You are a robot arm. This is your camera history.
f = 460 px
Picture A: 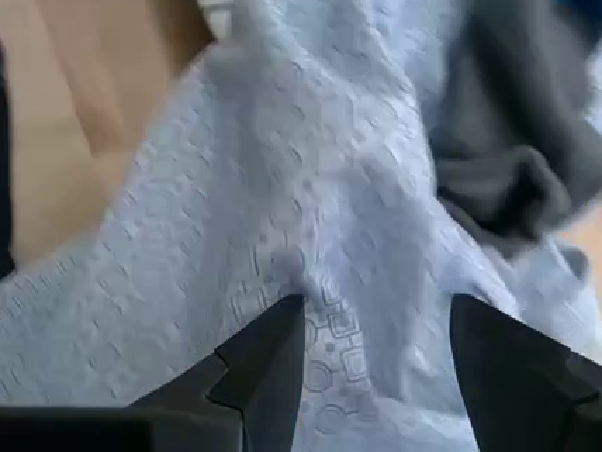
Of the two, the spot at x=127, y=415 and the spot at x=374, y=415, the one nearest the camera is the spot at x=127, y=415.
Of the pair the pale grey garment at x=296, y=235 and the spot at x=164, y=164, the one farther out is the spot at x=164, y=164.
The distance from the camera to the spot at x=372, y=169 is 10.6 cm.
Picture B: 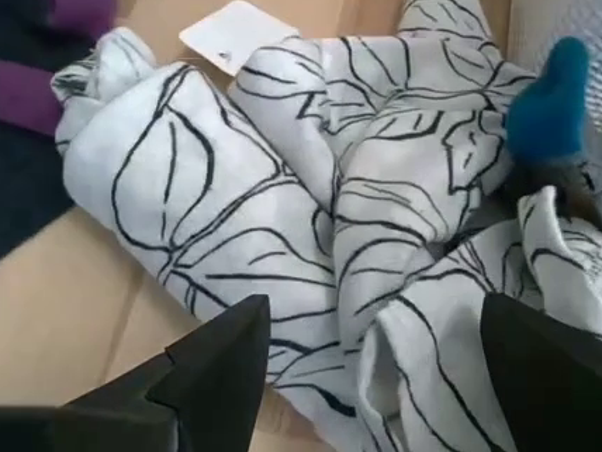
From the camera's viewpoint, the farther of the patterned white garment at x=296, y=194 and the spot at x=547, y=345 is the patterned white garment at x=296, y=194.
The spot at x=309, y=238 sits 13.6 cm from the camera.
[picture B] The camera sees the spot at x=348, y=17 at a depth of 22.0 cm.
